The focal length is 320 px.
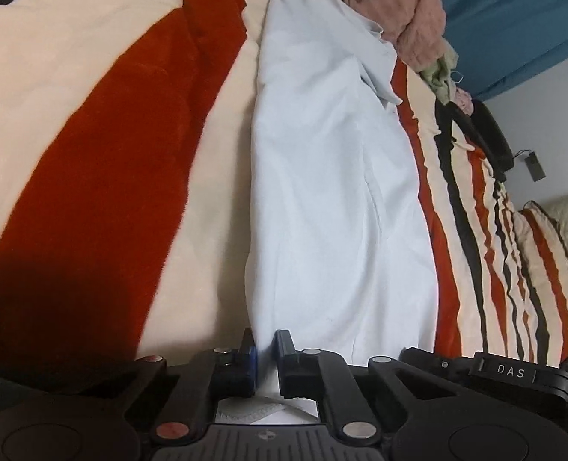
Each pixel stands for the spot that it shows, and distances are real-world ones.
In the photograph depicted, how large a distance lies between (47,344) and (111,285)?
43mm

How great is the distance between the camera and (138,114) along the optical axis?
170 mm

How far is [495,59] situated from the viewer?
4.852 ft

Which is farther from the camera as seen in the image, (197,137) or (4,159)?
(197,137)

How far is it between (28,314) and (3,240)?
0.115ft

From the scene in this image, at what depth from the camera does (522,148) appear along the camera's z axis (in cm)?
148.8

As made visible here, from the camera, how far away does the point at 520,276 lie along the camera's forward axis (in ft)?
2.799

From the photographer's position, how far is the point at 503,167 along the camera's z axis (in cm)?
152.4

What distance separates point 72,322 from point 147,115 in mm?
127

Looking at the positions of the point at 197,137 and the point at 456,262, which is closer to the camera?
the point at 197,137

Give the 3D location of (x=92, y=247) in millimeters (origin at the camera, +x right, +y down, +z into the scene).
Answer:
(-91, 6, 132)

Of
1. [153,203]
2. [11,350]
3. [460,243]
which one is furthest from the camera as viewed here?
[460,243]

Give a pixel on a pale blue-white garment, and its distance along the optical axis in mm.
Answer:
[324,186], 224 mm

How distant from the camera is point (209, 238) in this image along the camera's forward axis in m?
0.182

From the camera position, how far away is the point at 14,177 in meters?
0.108

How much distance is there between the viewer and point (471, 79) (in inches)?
65.50

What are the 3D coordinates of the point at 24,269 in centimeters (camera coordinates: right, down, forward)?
(-11.3, 1.4, 10.5)

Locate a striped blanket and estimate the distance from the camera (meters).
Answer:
[106,143], 0.150 meters

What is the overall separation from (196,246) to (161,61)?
139 mm
